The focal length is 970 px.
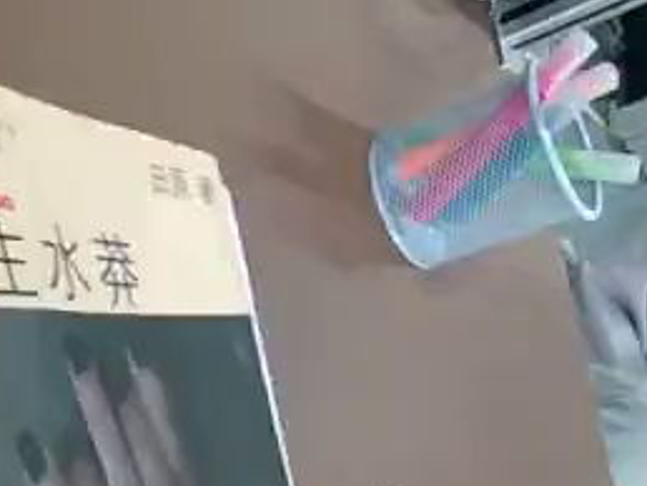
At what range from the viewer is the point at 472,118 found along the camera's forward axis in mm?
522

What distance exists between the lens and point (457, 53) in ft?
2.476

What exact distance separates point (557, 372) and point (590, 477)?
8.0 centimetres

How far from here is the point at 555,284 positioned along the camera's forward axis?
2.599 feet

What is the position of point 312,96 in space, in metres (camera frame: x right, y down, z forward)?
(-0.007, -0.075, 0.511)

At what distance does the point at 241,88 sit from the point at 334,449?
0.549 ft

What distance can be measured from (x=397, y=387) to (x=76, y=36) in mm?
239

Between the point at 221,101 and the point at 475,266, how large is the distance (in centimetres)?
26.7

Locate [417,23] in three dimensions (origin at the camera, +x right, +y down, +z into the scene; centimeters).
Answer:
(6.2, -14.9, 69.3)

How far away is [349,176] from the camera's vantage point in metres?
0.519

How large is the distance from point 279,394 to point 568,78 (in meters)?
0.239

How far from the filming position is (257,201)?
1.408 feet

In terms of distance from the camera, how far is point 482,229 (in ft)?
1.743

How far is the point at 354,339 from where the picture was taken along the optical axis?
467mm

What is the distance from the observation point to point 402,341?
0.512m

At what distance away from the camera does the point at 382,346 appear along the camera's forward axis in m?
0.491

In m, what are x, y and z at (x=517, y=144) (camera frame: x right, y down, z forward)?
(0.095, -0.048, 0.501)
